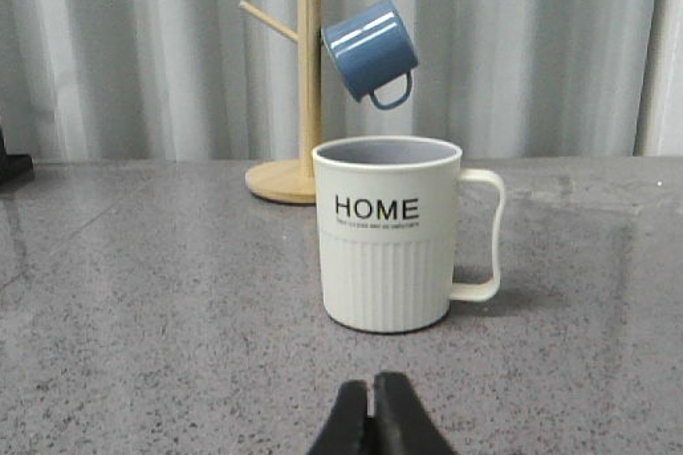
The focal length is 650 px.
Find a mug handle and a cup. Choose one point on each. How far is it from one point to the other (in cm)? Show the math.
Mug handle: pixel (468, 292), depth ≈ 38.7 cm
Cup: pixel (386, 189), depth ≈ 33.4 cm
Gap in the image plane ≈ 7.6 cm
Depth gap = 38.7 − 33.4 = 5.3 cm
Distance = √(gap in the image plane² + depth gap²) = √(7.6² + 5.3²) = 9.3 cm
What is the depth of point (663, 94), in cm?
76.9
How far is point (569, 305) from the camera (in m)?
0.401
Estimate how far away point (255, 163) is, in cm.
75.8
